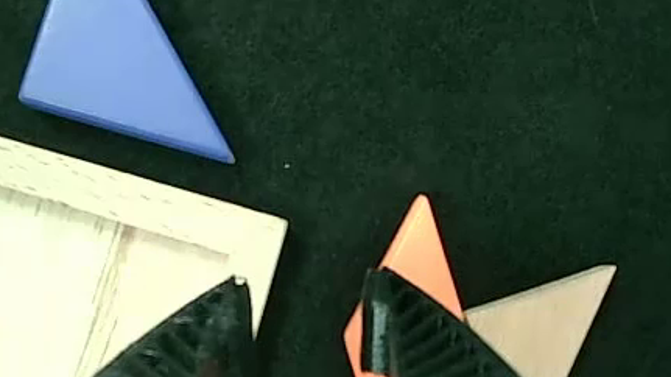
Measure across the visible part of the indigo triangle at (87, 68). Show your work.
Actual size ≈ 3.3 cm
Endpoints: (25, 103), (163, 27)
Size in the image = √((163 − 25)² + (103 − 27)²) = 158 px
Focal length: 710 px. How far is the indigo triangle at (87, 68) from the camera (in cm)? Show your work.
Distance = focal length × actual size / size in the image = 710 × 3.3 / 158 = 14.8 cm
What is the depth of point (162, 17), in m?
0.160
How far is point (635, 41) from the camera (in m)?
0.161
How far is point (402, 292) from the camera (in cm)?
12.5
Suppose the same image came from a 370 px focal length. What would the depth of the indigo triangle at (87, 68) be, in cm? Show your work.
Distance = focal length × actual size / size in the image = 370 × 3.3 / 158 = 7.7 cm
